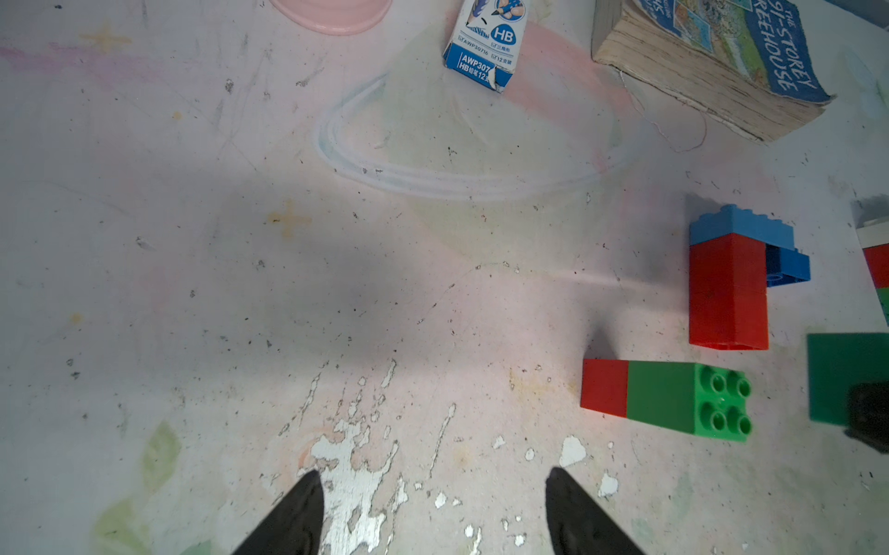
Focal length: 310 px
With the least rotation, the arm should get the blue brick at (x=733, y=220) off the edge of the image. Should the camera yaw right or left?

Left

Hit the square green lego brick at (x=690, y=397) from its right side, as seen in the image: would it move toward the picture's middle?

Yes

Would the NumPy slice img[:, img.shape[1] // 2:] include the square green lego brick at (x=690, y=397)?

Yes

